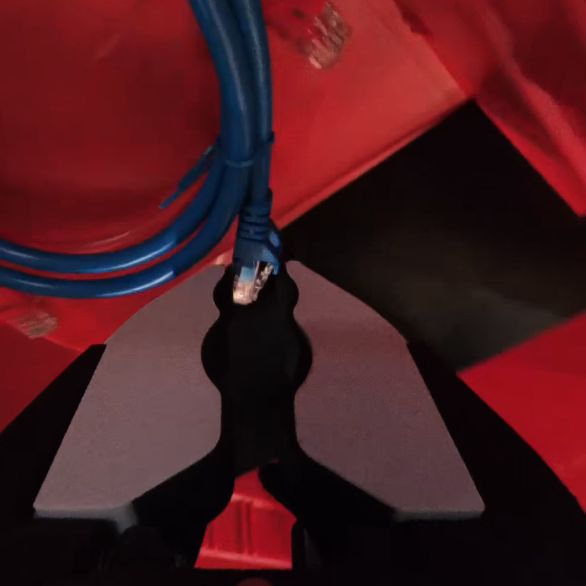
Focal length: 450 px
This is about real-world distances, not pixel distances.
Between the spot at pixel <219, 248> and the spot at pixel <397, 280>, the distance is 64 mm.
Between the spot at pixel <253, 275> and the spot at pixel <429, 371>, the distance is 58 mm.
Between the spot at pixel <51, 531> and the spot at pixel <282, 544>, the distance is 197 mm.
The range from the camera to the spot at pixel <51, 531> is 58 mm.
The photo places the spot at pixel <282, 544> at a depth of 227 mm.
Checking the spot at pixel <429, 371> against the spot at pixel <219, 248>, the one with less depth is the spot at pixel <429, 371>.
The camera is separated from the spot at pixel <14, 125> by 129 mm.
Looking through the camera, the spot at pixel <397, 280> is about 147 mm away.
